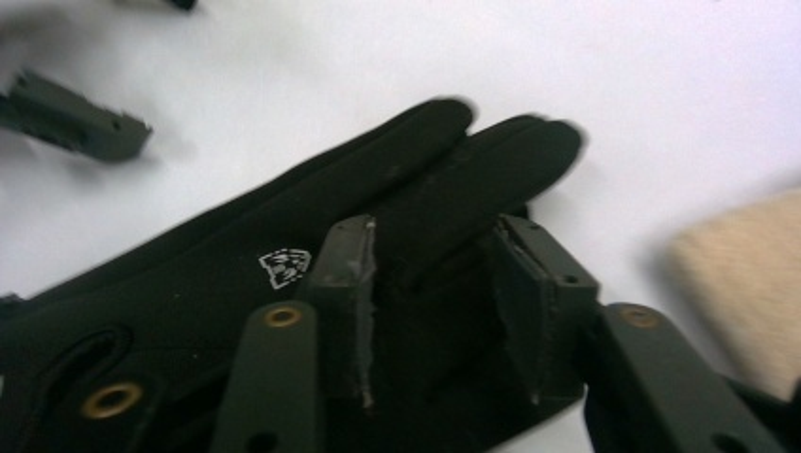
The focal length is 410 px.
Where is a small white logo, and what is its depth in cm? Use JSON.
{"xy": [286, 265], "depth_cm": 12.6}
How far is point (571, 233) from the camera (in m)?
0.148
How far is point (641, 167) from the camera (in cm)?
16.3
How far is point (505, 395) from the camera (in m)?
0.100
